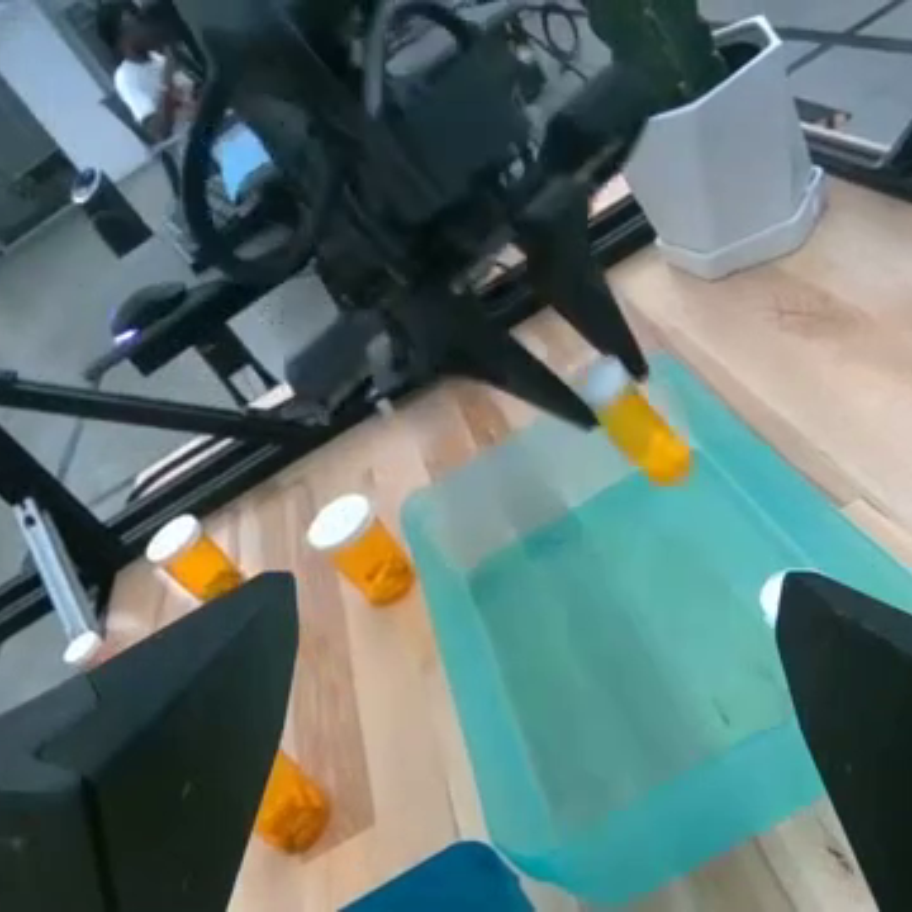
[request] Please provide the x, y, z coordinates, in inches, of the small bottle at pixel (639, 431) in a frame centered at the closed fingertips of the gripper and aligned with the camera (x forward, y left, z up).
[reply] 9.0, -2.5, 1.3
